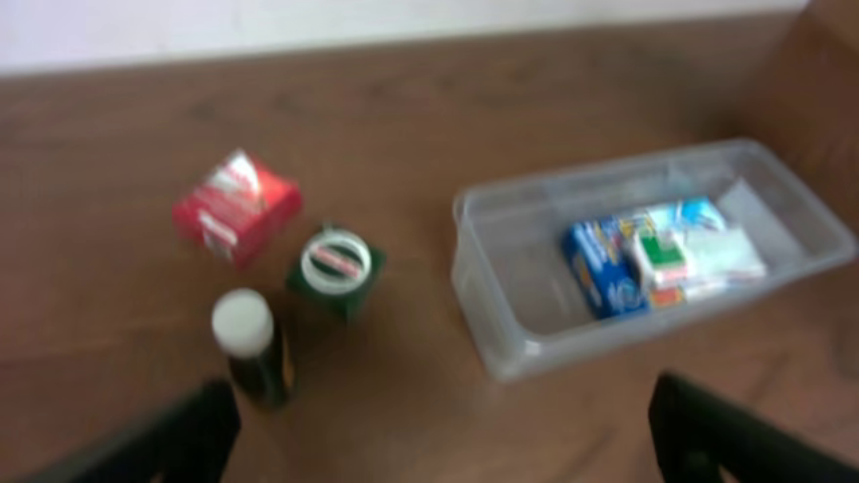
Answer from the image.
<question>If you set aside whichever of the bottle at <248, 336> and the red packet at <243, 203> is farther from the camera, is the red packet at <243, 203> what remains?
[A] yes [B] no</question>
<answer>[B] no</answer>
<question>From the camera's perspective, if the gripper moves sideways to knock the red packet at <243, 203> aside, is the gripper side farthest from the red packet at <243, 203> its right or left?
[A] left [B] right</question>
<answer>[B] right</answer>
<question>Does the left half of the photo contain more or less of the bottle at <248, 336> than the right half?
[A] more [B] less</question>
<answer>[A] more</answer>
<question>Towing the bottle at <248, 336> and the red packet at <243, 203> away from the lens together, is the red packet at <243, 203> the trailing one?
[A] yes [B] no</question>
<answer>[B] no</answer>
